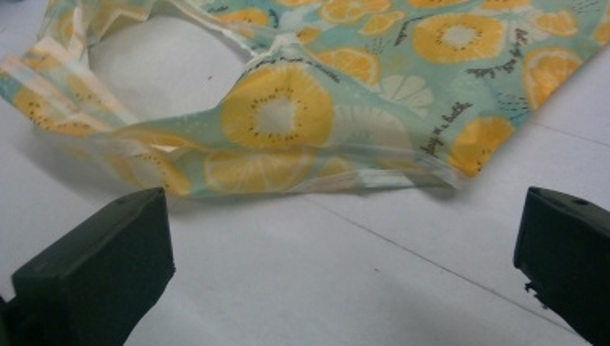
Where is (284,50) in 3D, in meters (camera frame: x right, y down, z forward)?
(-0.010, -0.059, 0.168)

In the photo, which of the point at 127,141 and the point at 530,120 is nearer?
the point at 127,141

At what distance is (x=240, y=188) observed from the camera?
158 millimetres

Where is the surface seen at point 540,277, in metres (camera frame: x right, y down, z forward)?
(0.057, 0.025, 0.083)

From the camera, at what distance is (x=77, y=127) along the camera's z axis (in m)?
0.161

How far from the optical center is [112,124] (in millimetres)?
172

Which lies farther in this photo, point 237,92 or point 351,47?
point 351,47

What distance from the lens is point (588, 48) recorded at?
0.615 feet

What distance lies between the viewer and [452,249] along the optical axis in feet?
0.458

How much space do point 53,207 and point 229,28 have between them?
6.28 inches

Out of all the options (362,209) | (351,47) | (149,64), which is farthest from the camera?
(149,64)

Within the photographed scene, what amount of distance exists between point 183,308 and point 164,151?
6.8cm

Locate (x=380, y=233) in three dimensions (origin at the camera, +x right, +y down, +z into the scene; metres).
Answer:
(0.032, 0.026, 0.148)

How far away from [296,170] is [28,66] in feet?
0.469

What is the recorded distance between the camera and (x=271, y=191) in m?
0.161

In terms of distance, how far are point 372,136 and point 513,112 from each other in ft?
0.226

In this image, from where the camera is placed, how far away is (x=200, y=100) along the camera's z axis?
214 mm

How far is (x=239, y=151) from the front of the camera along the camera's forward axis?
0.517 feet

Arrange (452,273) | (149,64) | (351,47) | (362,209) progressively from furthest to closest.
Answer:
(149,64)
(351,47)
(362,209)
(452,273)

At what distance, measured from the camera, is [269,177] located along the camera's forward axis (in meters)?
0.158

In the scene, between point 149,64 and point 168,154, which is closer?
point 168,154

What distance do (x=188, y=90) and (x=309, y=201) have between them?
0.116 m

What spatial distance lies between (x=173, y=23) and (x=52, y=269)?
0.258 meters
